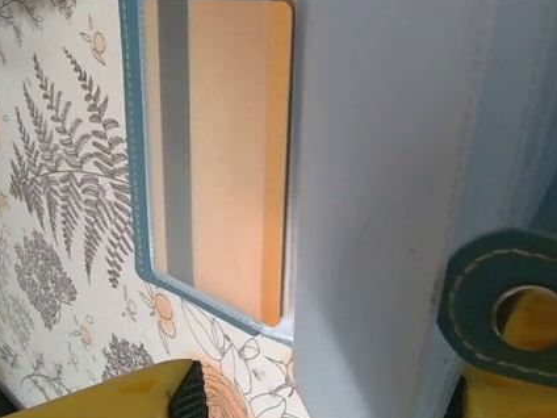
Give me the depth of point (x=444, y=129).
It's 7 cm away.
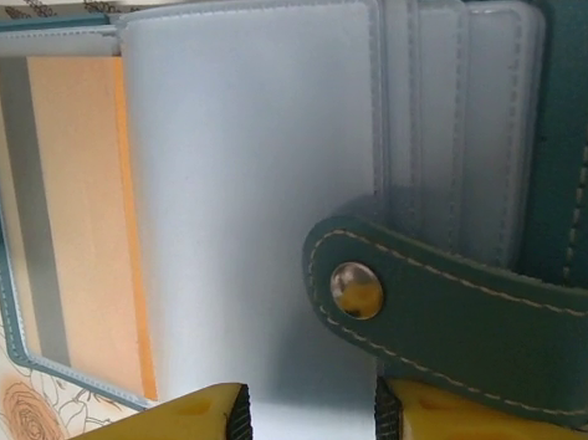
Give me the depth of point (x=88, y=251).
It's 12 cm away.
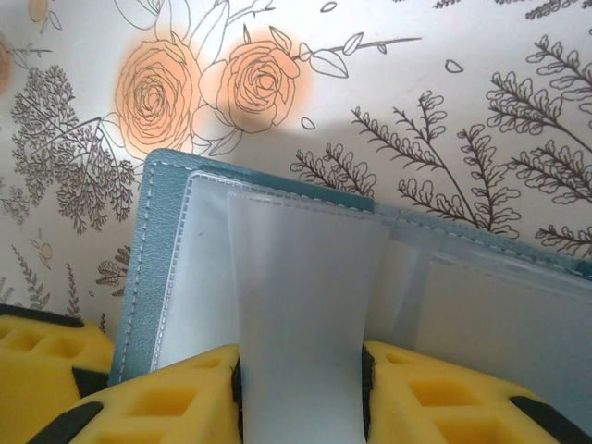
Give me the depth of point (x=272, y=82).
It's 10 cm away.
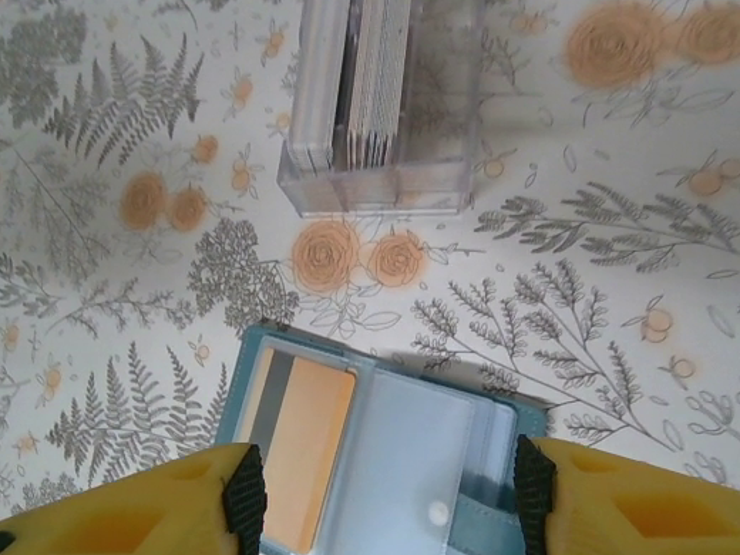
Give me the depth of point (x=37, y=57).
It's 45 cm away.
